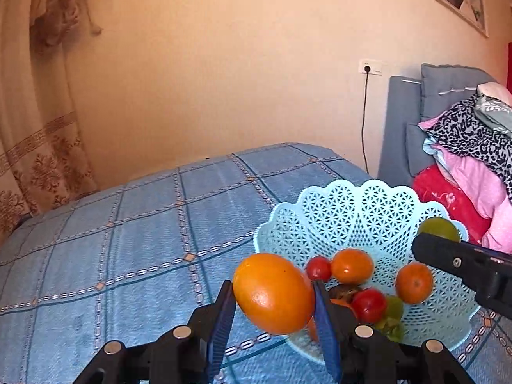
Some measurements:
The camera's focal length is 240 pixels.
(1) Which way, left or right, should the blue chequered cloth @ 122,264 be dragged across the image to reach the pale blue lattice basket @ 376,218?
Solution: Right.
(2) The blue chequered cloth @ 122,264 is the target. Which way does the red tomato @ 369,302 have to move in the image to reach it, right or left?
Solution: Left.
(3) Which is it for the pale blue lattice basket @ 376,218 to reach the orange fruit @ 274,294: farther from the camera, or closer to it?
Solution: Closer.
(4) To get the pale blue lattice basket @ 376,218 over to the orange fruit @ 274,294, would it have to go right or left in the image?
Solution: Left.
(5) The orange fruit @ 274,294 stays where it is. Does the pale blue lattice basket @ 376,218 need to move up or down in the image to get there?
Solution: Down.
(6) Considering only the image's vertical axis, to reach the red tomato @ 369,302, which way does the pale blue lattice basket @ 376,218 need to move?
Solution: Down.
